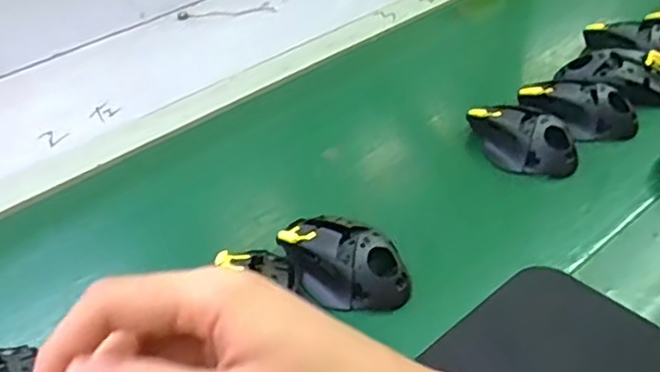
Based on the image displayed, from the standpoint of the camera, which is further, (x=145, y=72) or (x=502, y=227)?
(x=145, y=72)

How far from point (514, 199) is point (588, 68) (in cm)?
19.5

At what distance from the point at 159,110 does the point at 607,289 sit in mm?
488

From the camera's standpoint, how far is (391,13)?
907 mm

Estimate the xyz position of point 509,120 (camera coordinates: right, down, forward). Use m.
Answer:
(0.165, -0.060, 0.633)

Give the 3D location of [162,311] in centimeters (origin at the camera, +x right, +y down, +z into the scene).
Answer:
(-6.1, 4.5, 23.2)

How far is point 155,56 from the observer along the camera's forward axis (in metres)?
0.853

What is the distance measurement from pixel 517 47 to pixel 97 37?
2.252 feet

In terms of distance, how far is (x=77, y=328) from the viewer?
23.0 cm

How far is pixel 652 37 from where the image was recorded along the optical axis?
0.743m

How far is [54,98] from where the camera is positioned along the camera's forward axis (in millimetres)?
776

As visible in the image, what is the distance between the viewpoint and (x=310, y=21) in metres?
0.931

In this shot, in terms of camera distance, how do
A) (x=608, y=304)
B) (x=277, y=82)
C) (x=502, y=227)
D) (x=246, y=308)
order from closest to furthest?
1. (x=246, y=308)
2. (x=608, y=304)
3. (x=502, y=227)
4. (x=277, y=82)

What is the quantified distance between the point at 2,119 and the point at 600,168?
63.6 cm

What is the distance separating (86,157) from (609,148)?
0.512 meters

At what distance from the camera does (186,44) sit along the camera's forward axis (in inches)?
34.41

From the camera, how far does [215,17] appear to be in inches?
36.98

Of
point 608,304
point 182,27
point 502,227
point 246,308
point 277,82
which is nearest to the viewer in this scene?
point 246,308

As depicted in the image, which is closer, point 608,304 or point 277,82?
point 608,304

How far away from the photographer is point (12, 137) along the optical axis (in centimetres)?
70.9

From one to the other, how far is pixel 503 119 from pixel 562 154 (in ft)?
0.210

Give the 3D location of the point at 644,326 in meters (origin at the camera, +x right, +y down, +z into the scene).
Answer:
(0.215, 0.097, 0.467)

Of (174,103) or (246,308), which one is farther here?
(174,103)
